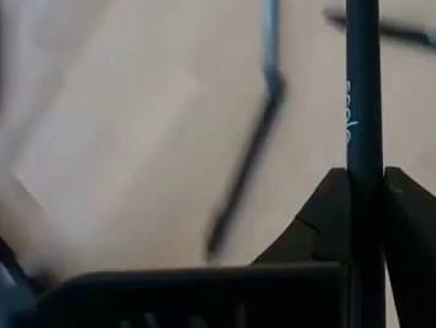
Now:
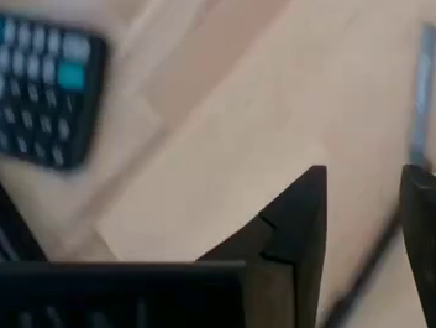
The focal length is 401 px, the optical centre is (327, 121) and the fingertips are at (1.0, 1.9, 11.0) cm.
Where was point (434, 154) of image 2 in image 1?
[285, 69]
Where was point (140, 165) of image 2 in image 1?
[43, 109]
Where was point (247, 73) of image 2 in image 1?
[121, 11]
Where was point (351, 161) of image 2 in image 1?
[218, 84]
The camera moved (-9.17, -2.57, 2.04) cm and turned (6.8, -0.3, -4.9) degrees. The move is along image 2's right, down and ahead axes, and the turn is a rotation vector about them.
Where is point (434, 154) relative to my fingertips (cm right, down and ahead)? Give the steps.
Match in image 1: (285, 69)
Lens distortion: small
Without the rotation = (285, 69) rotated by (-6.8, 0.3, 4.9) degrees = (290, 114)
Parallax in x = 290 - 434 = -144 px
Pixels from centre = 290 - 327 = -37 px
Depth = (focal length * move right - pixels from centre * move ahead) / parallax = (401 * (-9.17) - (-37) * 2.04) / (-144) = (-3677.17 - (-75.48)) / (-144) = -3601.69 / (-144) = 25.0 cm
Right of the camera = (x - centre x) * depth / focal length = (434 - 327) * 25.0 / 401 = 6.7 cm
Down from the camera = (y - centre y) * depth / focal length = (154 - 121) * 25.0 / 401 = 2.1 cm
From the fingertips = (right, down, depth) - fingertips = (6.7, 2.1, 25.0) - (1.0, 1.9, 11.0) = (5.7, 0.2, 14.0) cm
If I closed now, would that point be between the fingertips? no
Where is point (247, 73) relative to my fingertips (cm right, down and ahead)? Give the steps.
Match in image 1: (121, 11)
Lens distortion: small
Without the rotation = (121, 11) rotated by (-6.8, 0.3, 4.9) degrees = (137, 45)
Parallax in x = 137 - 247 = -110 px
Pixels from centre = 137 - 327 = -190 px
Depth = (focal length * move right - pixels from centre * move ahead) / parallax = (401 * (-9.17) - (-190) * 2.04) / (-110) = (-3677.17 - (-387.6)) / (-110) = -3289.57 / (-110) = 29.9 cm
Right of the camera = (x - centre x) * depth / focal length = (247 - 327) * 29.9 / 401 = -6.0 cm
Down from the camera = (y - centre y) * depth / focal length = (73 - 121) * 29.9 / 401 = -3.6 cm
From the fingertips = (right, down, depth) - fingertips = (-6.0, -3.6, 29.9) - (1.0, 1.9, 11.0) = (-7.0, -5.5, 18.9) cm
If I closed now, would that point be between the fingertips? no
